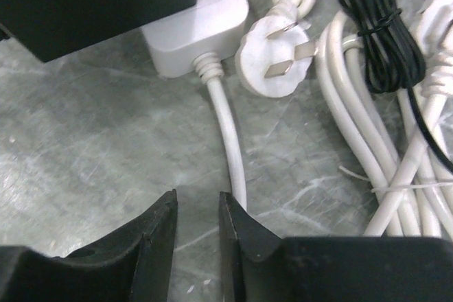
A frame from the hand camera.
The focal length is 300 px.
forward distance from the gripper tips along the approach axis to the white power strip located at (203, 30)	0.047 metres
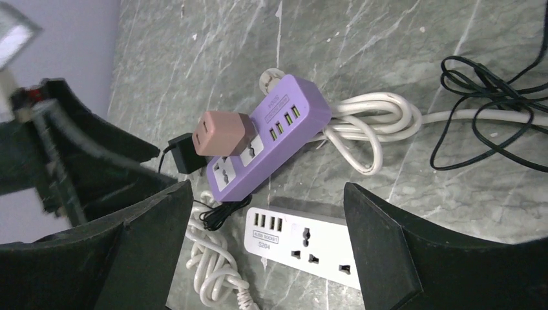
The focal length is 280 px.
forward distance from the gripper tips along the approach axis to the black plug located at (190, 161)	0.157 metres
